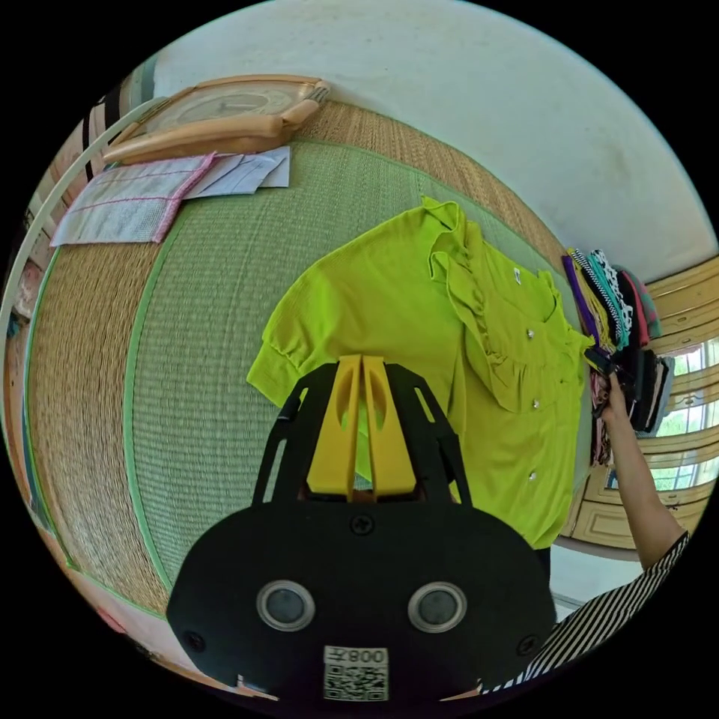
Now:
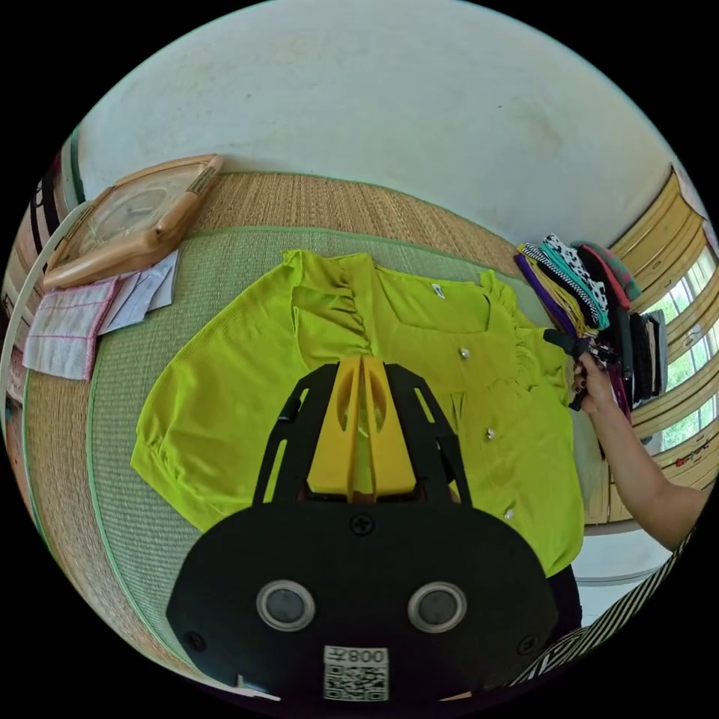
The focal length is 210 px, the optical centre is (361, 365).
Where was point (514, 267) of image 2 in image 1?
[561, 265]
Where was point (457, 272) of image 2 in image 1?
[521, 250]
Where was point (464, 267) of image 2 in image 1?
[526, 248]
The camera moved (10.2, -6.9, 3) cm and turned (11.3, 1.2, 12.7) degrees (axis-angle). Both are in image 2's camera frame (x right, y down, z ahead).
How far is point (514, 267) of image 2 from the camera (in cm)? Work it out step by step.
Match in image 1: (561, 265)
Lens distortion: too large to triangulate
Depth by eye: about 55.7 cm
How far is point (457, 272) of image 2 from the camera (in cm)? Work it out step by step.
Match in image 1: (521, 250)
Lens distortion: too large to triangulate
Depth by eye: about 38.9 cm
